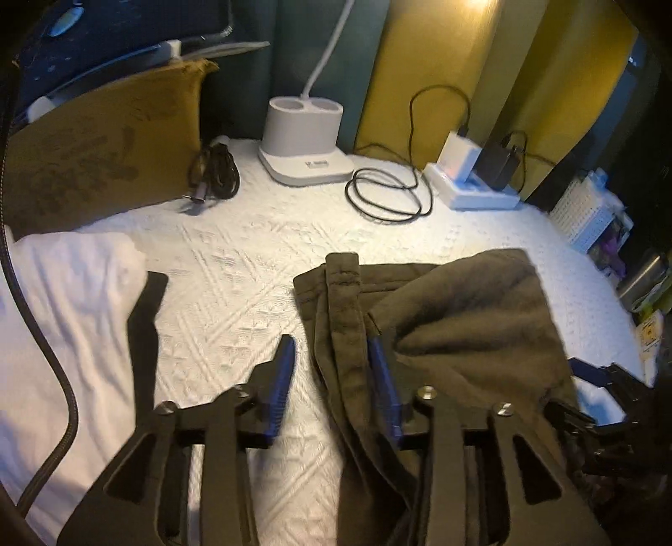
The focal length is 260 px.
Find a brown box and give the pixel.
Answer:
[105,142]

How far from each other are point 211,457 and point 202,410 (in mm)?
26

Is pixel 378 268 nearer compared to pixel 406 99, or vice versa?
pixel 378 268

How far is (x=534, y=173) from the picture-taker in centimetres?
32.2

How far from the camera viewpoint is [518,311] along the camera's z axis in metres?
0.186

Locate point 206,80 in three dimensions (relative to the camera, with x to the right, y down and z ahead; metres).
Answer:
(-0.143, -0.220, 0.196)

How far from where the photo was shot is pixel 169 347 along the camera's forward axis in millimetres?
132

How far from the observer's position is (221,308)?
15.7 cm

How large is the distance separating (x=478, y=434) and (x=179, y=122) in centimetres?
25.6

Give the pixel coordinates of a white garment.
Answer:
(62, 315)

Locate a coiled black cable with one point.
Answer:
[387, 192]

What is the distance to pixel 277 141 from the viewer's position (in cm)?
24.5

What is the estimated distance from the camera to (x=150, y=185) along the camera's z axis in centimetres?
17.6

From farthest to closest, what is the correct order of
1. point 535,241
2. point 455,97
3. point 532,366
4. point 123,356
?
point 535,241 > point 455,97 > point 532,366 > point 123,356

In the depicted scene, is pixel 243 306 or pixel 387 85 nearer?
pixel 243 306

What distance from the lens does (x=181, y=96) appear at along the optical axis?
13.1 centimetres

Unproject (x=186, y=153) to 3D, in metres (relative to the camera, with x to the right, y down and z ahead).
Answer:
(-0.125, -0.106, 0.174)

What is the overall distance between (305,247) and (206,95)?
22.1 cm

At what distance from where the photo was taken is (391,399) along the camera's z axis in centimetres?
7.7

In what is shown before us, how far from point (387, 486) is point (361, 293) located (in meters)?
0.121
